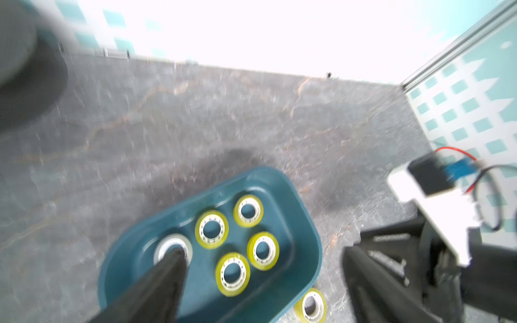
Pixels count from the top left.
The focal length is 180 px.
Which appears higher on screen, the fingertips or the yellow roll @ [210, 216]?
the yellow roll @ [210, 216]
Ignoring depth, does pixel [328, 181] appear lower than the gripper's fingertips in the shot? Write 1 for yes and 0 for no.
0
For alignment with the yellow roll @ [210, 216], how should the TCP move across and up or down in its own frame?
75 mm to the left, 110 mm down
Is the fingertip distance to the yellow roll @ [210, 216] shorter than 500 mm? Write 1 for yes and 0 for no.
1
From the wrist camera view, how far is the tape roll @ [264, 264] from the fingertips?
203 mm
